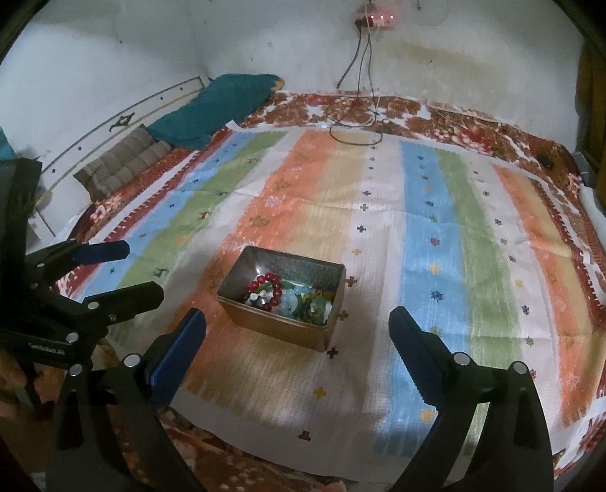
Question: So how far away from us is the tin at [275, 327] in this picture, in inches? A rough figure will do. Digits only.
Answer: 10

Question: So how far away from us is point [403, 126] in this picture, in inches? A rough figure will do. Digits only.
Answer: 29

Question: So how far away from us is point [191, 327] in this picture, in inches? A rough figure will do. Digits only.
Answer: 4

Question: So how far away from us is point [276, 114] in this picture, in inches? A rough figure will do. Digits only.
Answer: 35

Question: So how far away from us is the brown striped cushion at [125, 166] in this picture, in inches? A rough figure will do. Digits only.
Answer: 25

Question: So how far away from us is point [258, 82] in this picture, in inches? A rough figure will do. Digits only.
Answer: 36

